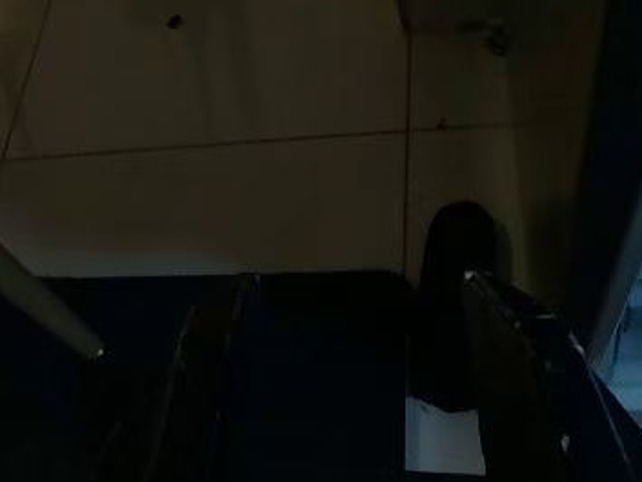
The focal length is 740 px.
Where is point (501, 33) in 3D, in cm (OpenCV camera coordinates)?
(22.5, -26.0, 91.7)

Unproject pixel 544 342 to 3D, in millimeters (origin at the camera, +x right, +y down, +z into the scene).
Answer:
(26, 12, 85)

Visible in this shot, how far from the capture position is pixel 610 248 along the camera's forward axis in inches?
13.28

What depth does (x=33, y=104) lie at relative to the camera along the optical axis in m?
1.109

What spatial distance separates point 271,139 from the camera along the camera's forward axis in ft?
3.208

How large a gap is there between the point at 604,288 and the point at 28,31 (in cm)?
108.5

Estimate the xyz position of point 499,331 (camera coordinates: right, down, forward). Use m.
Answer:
(0.022, 0.011, 0.093)

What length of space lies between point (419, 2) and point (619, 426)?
3.012ft

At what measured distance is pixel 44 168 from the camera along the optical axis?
3.421 feet

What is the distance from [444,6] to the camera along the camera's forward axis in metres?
0.918

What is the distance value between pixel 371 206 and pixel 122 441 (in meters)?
0.826

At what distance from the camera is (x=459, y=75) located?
947mm

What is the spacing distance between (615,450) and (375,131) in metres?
0.887

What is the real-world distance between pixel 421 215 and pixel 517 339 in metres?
0.791

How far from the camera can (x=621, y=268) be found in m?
0.356

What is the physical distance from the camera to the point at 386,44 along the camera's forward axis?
39.55 inches

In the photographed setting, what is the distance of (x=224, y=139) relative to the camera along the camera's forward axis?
3.269 ft

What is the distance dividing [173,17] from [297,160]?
358 millimetres
